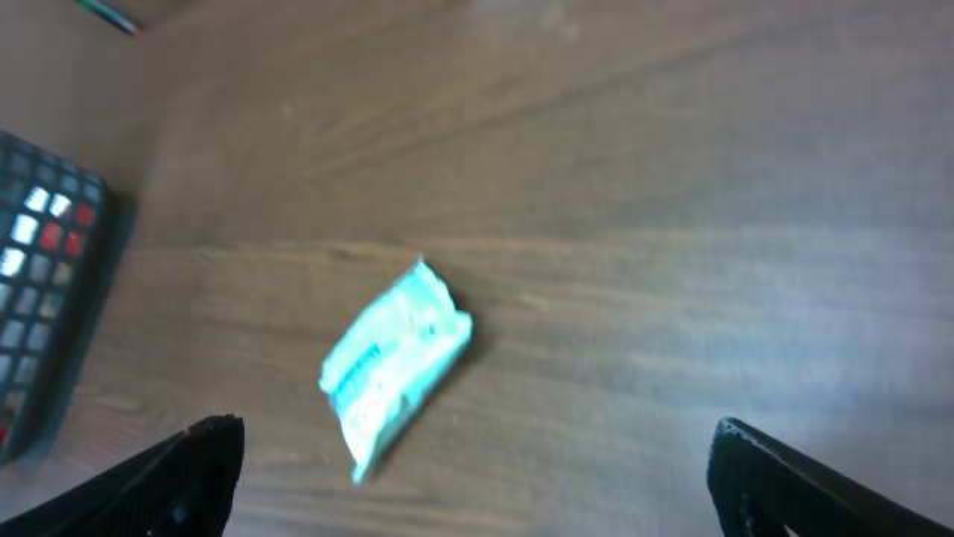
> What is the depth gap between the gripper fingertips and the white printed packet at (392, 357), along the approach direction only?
177 mm
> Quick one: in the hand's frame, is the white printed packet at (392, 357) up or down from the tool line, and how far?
105 mm down
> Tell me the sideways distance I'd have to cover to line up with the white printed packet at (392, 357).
51 mm to the left
